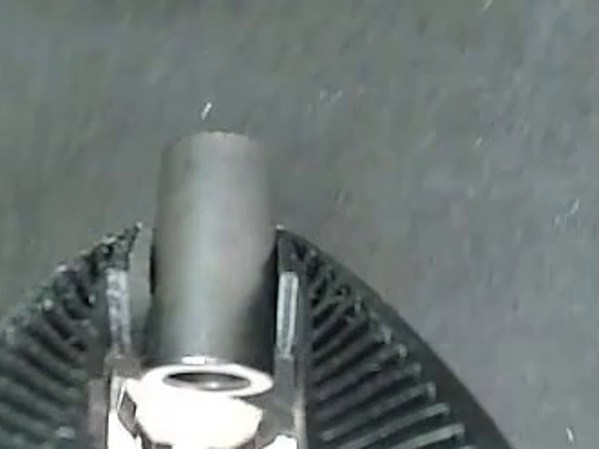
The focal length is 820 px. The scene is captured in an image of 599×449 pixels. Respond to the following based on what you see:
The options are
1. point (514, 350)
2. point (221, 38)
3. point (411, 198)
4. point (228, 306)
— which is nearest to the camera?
point (228, 306)

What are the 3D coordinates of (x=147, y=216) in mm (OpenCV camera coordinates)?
(-35, -2, 187)

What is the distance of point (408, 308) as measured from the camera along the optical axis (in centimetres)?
20.8

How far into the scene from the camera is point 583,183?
0.180m

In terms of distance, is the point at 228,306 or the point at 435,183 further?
the point at 435,183

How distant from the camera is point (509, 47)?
0.514ft

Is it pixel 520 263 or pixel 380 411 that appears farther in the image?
pixel 520 263

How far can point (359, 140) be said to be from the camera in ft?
0.564

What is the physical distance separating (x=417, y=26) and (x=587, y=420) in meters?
0.135

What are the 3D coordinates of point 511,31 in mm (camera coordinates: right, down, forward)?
(39, -36, 154)

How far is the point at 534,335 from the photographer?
0.214m

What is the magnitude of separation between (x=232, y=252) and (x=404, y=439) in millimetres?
40

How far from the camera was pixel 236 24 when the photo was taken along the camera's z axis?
0.153m

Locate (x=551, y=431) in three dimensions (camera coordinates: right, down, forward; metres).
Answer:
(0.069, 0.056, 0.243)

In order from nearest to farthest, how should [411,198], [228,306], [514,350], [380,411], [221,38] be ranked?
[380,411], [228,306], [221,38], [411,198], [514,350]

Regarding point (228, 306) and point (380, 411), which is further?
point (228, 306)

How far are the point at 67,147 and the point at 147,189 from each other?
2.0cm

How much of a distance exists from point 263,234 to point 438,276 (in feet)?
0.272

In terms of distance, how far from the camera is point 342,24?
15.3cm

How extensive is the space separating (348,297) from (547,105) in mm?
73

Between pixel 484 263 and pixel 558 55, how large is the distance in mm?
56

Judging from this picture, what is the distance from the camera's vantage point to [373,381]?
0.334 ft

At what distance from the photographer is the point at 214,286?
0.392 feet
